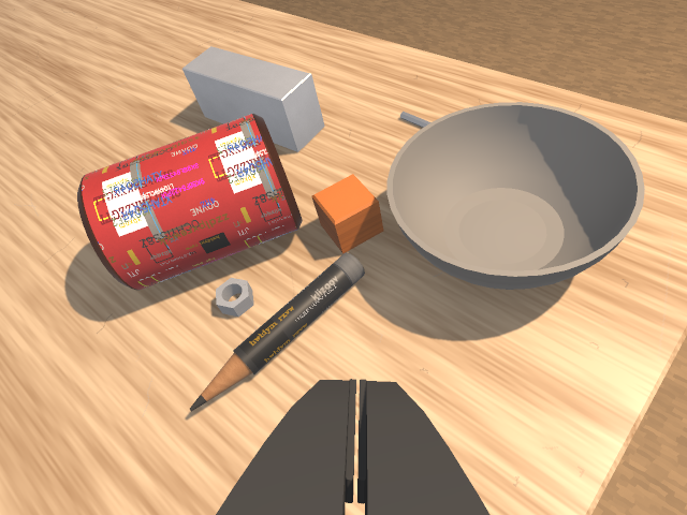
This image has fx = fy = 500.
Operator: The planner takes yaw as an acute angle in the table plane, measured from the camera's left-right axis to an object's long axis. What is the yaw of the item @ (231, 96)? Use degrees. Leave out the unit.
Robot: 36
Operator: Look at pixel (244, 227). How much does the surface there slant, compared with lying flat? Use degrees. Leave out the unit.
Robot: 88
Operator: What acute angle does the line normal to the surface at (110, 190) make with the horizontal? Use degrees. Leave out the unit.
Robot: 76
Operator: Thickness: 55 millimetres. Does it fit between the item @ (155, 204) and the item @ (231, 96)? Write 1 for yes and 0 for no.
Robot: 0
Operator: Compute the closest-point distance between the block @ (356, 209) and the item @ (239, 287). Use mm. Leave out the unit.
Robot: 58
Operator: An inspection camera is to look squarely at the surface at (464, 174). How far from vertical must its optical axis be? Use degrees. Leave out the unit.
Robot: 47
